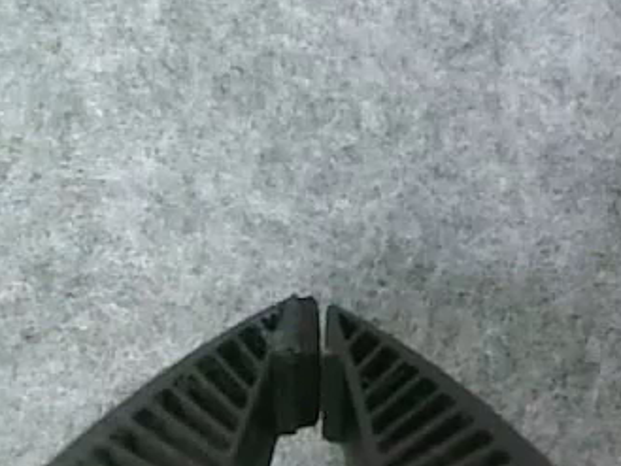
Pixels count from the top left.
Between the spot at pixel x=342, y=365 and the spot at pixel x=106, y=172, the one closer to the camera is the spot at pixel x=342, y=365.
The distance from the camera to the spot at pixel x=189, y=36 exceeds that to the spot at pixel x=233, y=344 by 27 millimeters.
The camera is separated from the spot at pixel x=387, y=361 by 115 millimeters.
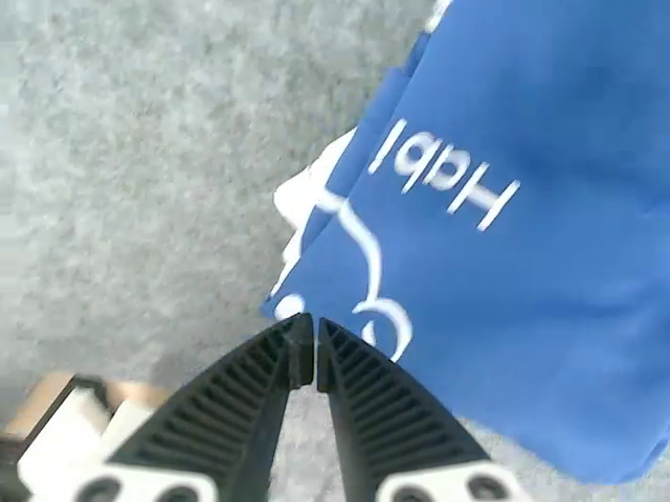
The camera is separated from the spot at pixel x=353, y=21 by 190 millimeters.
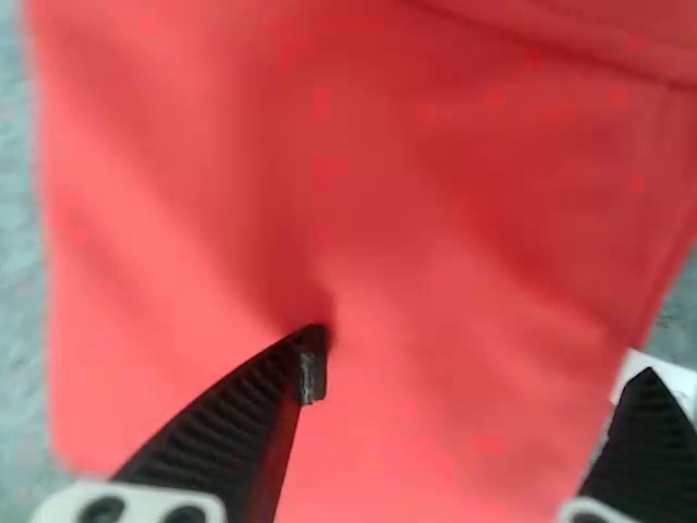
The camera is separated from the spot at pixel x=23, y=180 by 132 millimeters.
